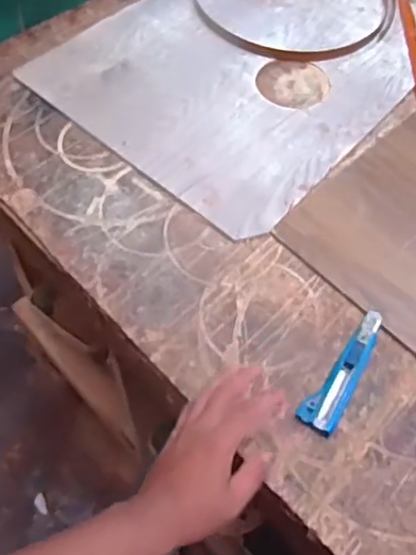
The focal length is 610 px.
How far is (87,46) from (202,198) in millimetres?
369

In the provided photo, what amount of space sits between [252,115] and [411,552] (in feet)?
1.876

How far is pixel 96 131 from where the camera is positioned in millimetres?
878

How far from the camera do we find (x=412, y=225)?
0.786m

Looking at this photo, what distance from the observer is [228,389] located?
591 mm

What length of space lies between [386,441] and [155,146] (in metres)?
0.475

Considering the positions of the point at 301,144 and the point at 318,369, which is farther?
the point at 301,144

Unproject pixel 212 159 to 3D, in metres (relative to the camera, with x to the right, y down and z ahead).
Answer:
(0.006, -0.166, 0.841)

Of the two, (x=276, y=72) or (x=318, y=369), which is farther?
(x=276, y=72)

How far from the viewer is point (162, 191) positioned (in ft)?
2.702

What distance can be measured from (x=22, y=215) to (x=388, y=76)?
59.1 cm

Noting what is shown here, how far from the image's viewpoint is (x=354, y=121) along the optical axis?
0.877m

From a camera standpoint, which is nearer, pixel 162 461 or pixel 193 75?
pixel 162 461

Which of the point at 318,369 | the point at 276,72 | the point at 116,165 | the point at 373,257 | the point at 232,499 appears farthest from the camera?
the point at 276,72

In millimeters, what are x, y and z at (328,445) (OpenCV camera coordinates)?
(124, 165, 661)

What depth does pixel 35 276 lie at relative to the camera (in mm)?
1317

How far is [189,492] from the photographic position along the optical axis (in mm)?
529

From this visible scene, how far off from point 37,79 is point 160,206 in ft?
1.034

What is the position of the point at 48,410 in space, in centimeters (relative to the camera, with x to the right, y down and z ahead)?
(-37.5, 30.0, 155.8)

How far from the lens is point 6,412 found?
5.097 feet

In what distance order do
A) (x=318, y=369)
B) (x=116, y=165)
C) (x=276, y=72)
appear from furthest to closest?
(x=276, y=72) → (x=116, y=165) → (x=318, y=369)

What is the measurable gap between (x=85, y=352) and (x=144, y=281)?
1.874 feet

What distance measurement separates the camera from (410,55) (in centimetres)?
94.6
